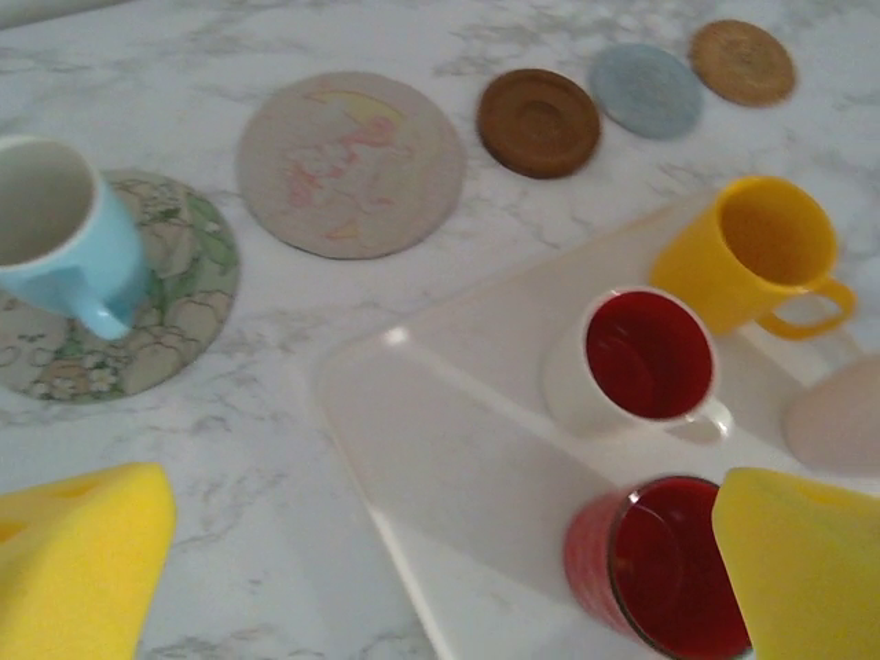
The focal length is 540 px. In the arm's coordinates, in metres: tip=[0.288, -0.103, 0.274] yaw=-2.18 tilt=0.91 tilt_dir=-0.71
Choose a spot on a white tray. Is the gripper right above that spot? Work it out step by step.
White tray: pixel (440, 426)
Spot straight below the gripper: (392, 529)
Gap right in the image ≈ 0.029 m
Gap up in the image ≈ 0.065 m
Image right, in the arm's axes = (cos(yaw), sin(yaw)) = (cos(-2.18), sin(-2.18)) = (-0.572, -0.820)
Image up, in the arm's axes = (-sin(yaw), cos(yaw)) = (0.820, -0.572)
Move = gap right * image right + gap up * image up = 0.029 * (-0.572, -0.820) + 0.065 * (0.820, -0.572) = (0.037, -0.061) m
Target = tip + move = (0.288, -0.103) + (0.037, -0.061) = (0.325, -0.164) m
Distance to move = sqrt(0.037^2 + (-0.061)^2) = 0.071 m
Lined up (within 0.02 m)? 0.071 >= 0.02, so no
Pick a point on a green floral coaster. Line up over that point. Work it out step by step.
Green floral coaster: pixel (164, 318)
Spot straight below the gripper: (392, 529)
Gap right in the image ≈ -0.163 m
Gap up in the image ≈ 0.132 m
Image right, in the arm's axes = (cos(yaw), sin(yaw)) = (cos(-2.18), sin(-2.18)) = (-0.572, -0.820)
Image up, in the arm's axes = (-sin(yaw), cos(yaw)) = (0.820, -0.572)
Move = gap right * image right + gap up * image up = -0.163 * (-0.572, -0.820) + 0.132 * (0.820, -0.572) = (0.201, 0.058) m
Target = tip + move = (0.288, -0.103) + (0.201, 0.058) = (0.489, -0.045) m
Distance to move = sqrt(0.201^2 + 0.058^2) = 0.209 m
Lined up before moving (within 0.02 m)? 0.209 >= 0.02, so no
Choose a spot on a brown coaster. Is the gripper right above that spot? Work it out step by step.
Brown coaster: pixel (538, 121)
Spot straight below the gripper: (392, 529)
Gap right in the image ≈ 0.109 m
Gap up in the image ≈ 0.328 m
Image right, in the arm's axes = (cos(yaw), sin(yaw)) = (cos(-2.18), sin(-2.18)) = (-0.572, -0.820)
Image up, in the arm's axes = (-sin(yaw), cos(yaw)) = (0.820, -0.572)
Move = gap right * image right + gap up * image up = 0.109 * (-0.572, -0.820) + 0.328 * (0.820, -0.572) = (0.207, -0.277) m
Target = tip + move = (0.288, -0.103) + (0.207, -0.277) = (0.495, -0.380) m
Distance to move = sqrt(0.207^2 + (-0.277)^2) = 0.346 m
Lined up (within 0.02 m)? 0.346 >= 0.02, so no
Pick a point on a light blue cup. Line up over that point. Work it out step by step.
Light blue cup: pixel (61, 227)
Spot straight below the gripper: (392, 529)
Gap right in the image ≈ -0.212 m
Gap up in the image ≈ 0.167 m
Image right, in the arm's axes = (cos(yaw), sin(yaw)) = (cos(-2.18), sin(-2.18)) = (-0.572, -0.820)
Image up, in the arm's axes = (-sin(yaw), cos(yaw)) = (0.820, -0.572)
Move = gap right * image right + gap up * image up = -0.212 * (-0.572, -0.820) + 0.167 * (0.820, -0.572) = (0.258, 0.078) m
Target = tip + move = (0.288, -0.103) + (0.258, 0.078) = (0.546, -0.025) m
Distance to move = sqrt(0.258^2 + 0.078^2) = 0.270 m
Lined up before moving (within 0.02 m)? 0.270 >= 0.02, so no
